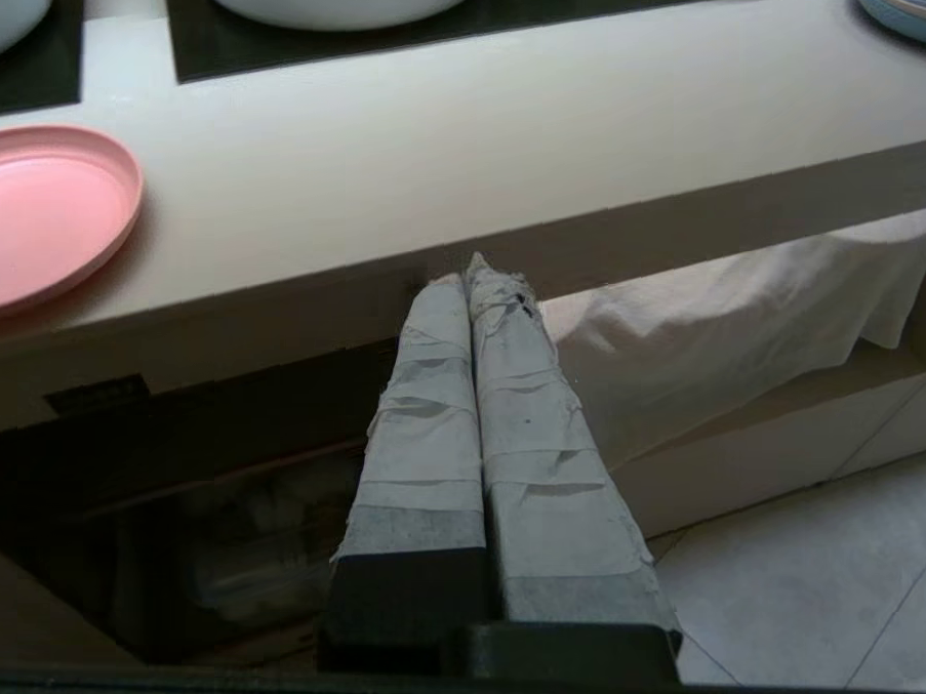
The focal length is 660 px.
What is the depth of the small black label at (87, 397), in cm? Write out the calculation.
Actual size ~ 6.6 cm
Opposite edges: (50, 406), (146, 385)
Size in the image = sqrt((146 - 50)**2 + (406 - 385)**2) = 98 px
Depth = focal length * actual size / size in the image = 660 * 6.6 / 98 = 44.4 cm
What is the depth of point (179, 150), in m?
0.51
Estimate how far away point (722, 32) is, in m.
0.64
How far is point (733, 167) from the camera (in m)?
0.50
